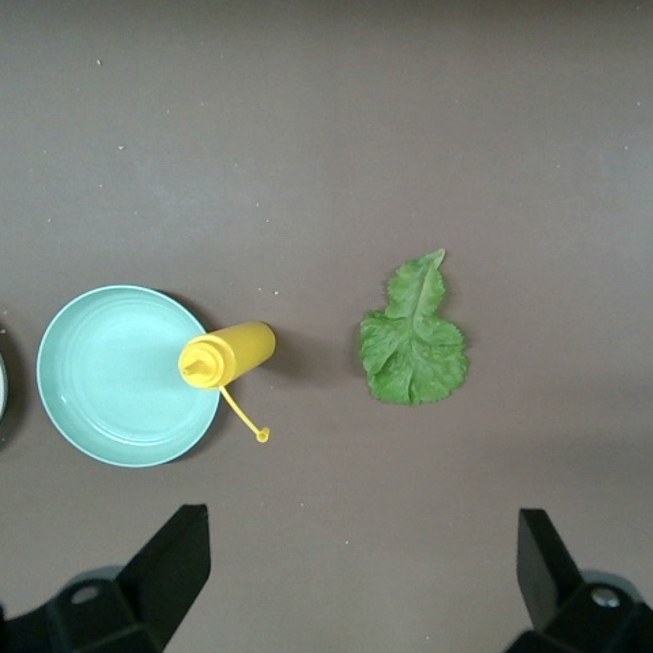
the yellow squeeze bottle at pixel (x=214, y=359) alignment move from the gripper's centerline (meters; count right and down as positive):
-0.140, -0.004
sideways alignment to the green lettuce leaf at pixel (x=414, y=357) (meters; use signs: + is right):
0.026
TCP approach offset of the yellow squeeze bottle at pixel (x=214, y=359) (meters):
0.265
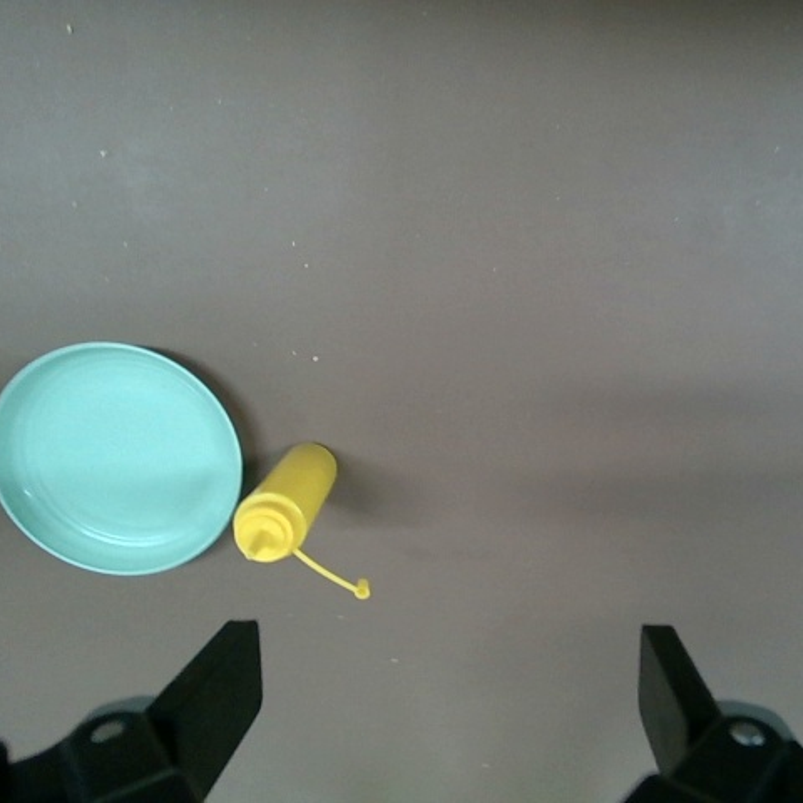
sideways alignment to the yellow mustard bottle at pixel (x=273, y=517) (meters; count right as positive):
-0.134
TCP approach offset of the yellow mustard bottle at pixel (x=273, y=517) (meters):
0.255
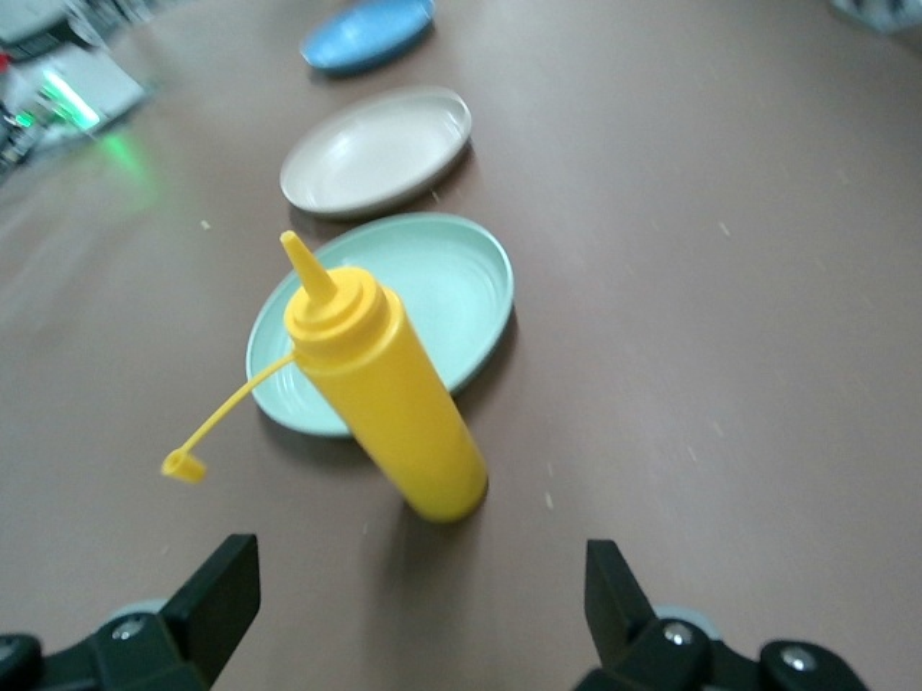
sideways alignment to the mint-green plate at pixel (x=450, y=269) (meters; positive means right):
0.002
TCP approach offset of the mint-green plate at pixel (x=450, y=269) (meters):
0.269
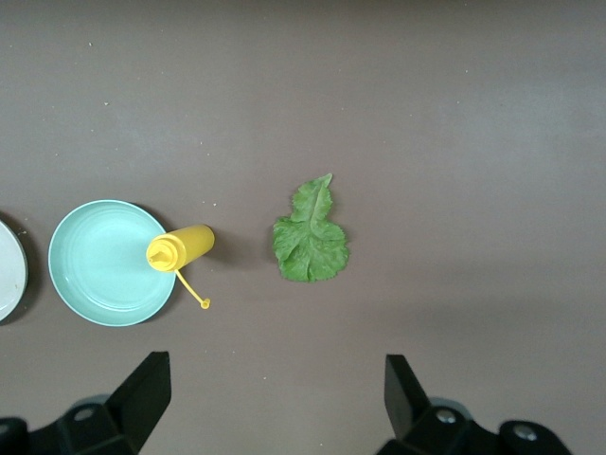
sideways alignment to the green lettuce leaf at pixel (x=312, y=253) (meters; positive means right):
0.026
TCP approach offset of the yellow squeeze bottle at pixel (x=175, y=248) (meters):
0.268
